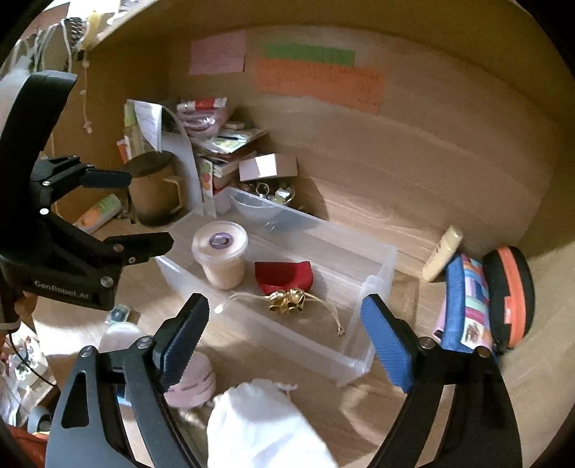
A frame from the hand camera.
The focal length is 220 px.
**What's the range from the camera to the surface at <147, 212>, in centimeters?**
32.7 cm

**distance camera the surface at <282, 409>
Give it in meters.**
0.137 m

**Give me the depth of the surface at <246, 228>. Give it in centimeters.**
36.0 cm

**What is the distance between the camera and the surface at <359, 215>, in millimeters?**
365 mm

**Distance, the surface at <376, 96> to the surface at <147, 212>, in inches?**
15.8 in

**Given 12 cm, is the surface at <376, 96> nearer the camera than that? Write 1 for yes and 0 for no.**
0

